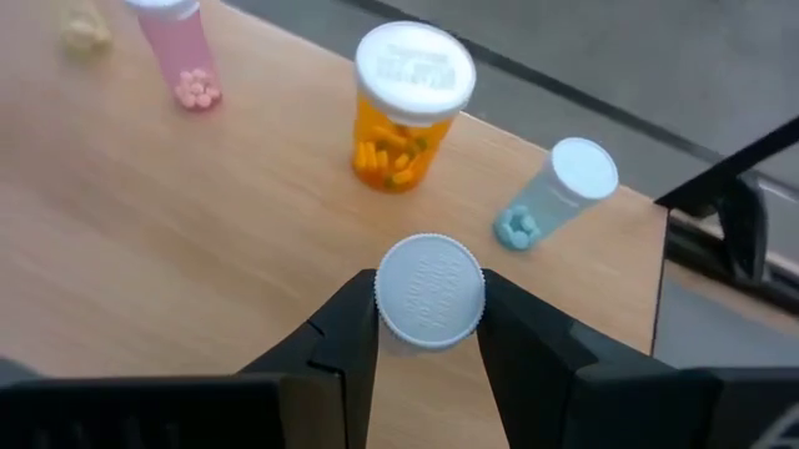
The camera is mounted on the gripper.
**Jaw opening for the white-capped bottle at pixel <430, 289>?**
2.6 centimeters

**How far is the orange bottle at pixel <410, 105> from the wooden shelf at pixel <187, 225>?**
11.1 centimeters

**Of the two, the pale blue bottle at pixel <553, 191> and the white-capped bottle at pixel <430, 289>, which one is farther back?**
The pale blue bottle

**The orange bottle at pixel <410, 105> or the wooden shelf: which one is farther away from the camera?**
The wooden shelf

